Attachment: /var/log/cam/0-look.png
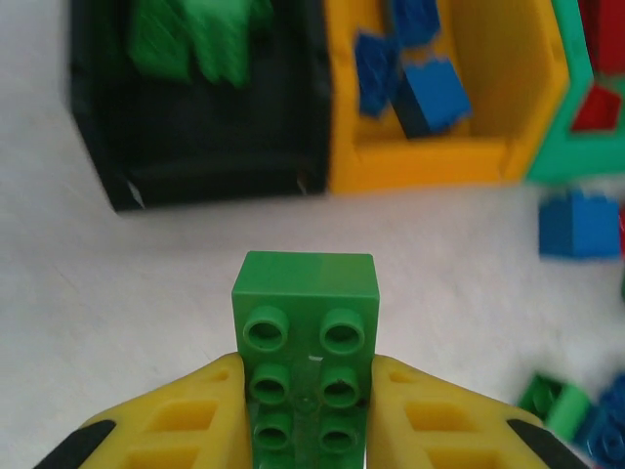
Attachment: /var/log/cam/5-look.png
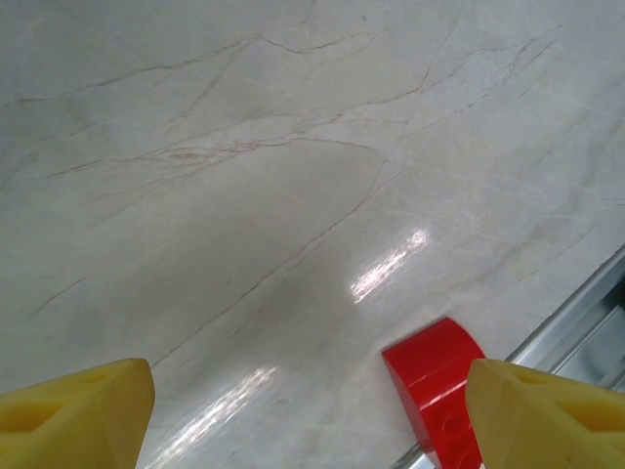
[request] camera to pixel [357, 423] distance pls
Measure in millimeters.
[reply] approx. 148 millimeters
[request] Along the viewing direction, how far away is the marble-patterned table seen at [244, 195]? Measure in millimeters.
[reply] approx. 134 millimeters
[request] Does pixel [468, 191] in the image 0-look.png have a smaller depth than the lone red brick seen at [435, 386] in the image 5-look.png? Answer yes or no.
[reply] no
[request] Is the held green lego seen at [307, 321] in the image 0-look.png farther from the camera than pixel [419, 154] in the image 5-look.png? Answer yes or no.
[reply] no
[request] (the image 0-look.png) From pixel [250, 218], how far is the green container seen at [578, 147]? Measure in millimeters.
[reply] approx. 204 millimeters
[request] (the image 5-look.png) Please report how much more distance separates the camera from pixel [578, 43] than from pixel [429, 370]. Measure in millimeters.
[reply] approx. 24 millimeters
